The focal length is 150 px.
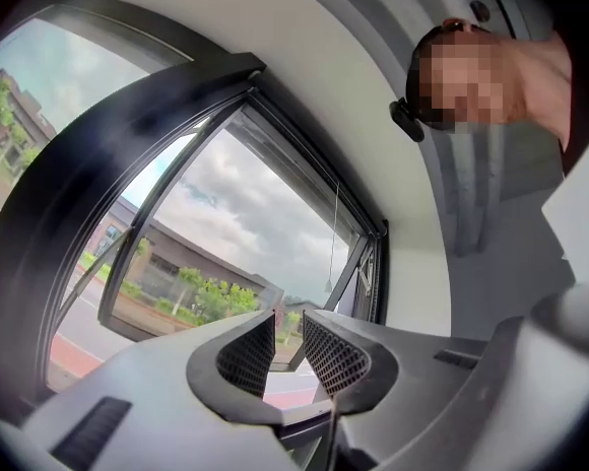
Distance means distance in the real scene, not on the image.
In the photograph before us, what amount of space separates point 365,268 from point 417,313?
0.958 ft

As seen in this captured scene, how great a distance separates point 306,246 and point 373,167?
38.6 centimetres

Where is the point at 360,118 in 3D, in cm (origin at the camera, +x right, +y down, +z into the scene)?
(19.7, -35.1, 37.8)

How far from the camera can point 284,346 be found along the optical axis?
59.1 centimetres

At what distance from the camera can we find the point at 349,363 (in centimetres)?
6.1

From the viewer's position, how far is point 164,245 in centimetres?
32.9

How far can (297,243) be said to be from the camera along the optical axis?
1.823 ft

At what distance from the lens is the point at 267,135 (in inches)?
15.75

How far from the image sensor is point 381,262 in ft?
2.087

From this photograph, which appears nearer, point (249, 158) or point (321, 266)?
point (249, 158)

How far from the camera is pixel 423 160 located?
15.95 inches

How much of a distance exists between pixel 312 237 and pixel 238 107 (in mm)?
487

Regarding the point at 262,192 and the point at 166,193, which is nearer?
the point at 166,193

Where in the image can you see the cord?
(332, 248)

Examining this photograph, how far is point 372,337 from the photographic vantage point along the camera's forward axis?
0.065m

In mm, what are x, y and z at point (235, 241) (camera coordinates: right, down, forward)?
(-176, 16, 435)

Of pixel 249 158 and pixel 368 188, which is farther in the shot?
pixel 368 188

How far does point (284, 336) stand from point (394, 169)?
31.15 inches
